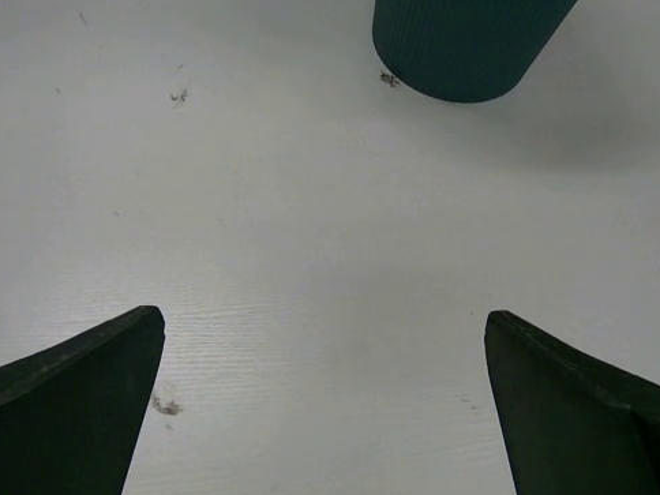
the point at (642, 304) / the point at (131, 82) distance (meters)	0.49
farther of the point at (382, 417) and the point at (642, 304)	point at (642, 304)
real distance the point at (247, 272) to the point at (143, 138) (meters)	0.16
